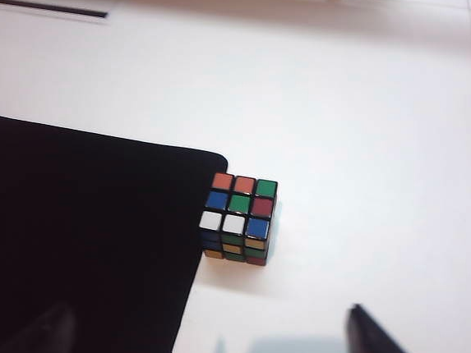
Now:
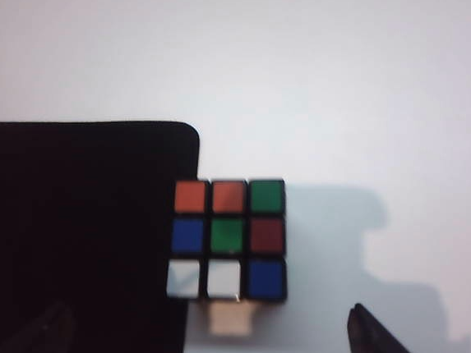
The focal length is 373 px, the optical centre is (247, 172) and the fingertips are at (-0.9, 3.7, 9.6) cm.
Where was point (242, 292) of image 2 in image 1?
[242, 232]
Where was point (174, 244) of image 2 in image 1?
[208, 203]
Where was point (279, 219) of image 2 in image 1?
[271, 200]
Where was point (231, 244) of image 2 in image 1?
[241, 207]
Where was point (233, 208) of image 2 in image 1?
[246, 190]
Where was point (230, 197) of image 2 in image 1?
[245, 185]
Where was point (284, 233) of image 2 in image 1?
[273, 207]
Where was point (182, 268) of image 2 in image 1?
[211, 215]
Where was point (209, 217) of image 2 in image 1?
[231, 193]
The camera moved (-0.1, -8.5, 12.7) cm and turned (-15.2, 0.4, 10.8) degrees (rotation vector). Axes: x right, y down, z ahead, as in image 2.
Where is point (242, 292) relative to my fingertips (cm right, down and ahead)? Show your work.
In image 1: (242, 232)
Lens distortion: small
With the camera's turn undone = (242, 232) rotated by (15.2, -0.4, -10.8) degrees = (241, 133)
Disparity in y = 133 - 292 = -159 px
Pixels from centre = 133 - 172 = -39 px
Depth = (focal length × move down - pixels from centre × move ahead) / disparity = (373 × (-8.5) - (-39) × 12.7) / (-159) = (-3170.5 - (-495.3)) / (-159) = -2675.2 / (-159) = 16.8 cm
Right of the camera = (x - centre x) × depth / focal length = (242 - 247) × 16.8 / 373 = -0.2 cm
Down from the camera = (y - centre y) × depth / focal length = (292 - 172) × 16.8 / 373 = 5.4 cm
Offset = (right, down, depth) - fingertips = (-0.2, 5.4, 16.8) - (-0.9, 3.7, 9.6) = (0.7, 1.7, 7.2) cm
Between the fingers? no
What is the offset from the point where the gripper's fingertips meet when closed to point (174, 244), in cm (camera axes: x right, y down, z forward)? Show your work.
In image 1: (208, 203)
Lens distortion: small
With the camera's turn undone = (208, 203) rotated by (15.2, -0.4, -10.8) degrees = (202, 111)
Disparity in y = 111 - 244 = -133 px
Pixels from centre = 111 - 172 = -61 px
Depth = (focal length × move down - pixels from centre × move ahead) / disparity = (373 × (-8.5) - (-61) × 12.7) / (-133) = (-3170.5 - (-774.7)) / (-133) = -2395.8 / (-133) = 18.0 cm
Right of the camera = (x - centre x) × depth / focal length = (174 - 247) × 18.0 / 373 = -3.5 cm
Down from the camera = (y - centre y) × depth / focal length = (244 - 172) × 18.0 / 373 = 3.5 cm
Offset = (right, down, depth) - fingertips = (-3.5, 3.5, 18.0) - (-0.9, 3.7, 9.6) = (-2.6, -0.2, 8.4) cm
Between the fingers? no
